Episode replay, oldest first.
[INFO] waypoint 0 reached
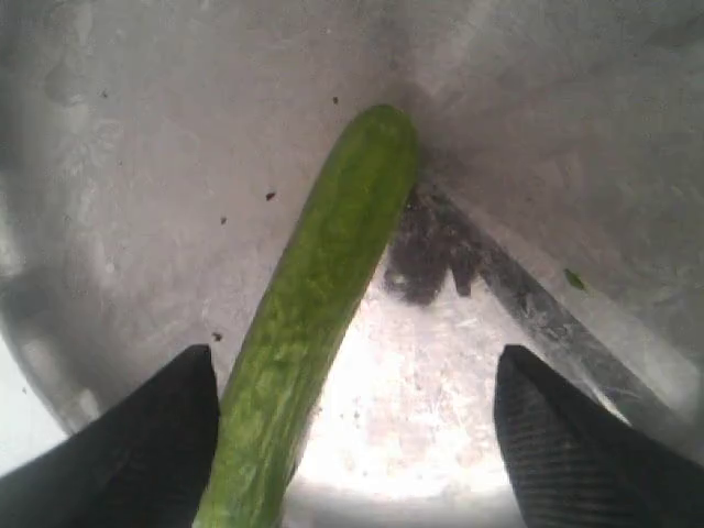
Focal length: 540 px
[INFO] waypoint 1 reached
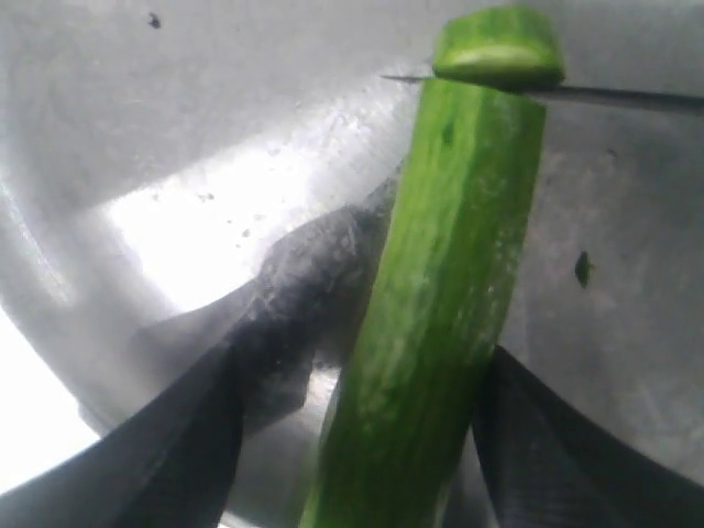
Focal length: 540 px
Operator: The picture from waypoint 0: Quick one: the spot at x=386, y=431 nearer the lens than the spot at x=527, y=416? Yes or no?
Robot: no
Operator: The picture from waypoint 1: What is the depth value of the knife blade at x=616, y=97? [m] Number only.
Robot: 0.120
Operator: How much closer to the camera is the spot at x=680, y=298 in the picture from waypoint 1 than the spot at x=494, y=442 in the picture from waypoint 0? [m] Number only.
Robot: 0.043
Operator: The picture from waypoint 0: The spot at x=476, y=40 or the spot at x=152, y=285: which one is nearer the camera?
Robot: spot at x=476, y=40
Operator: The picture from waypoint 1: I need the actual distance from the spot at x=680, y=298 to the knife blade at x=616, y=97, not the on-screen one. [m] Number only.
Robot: 0.047
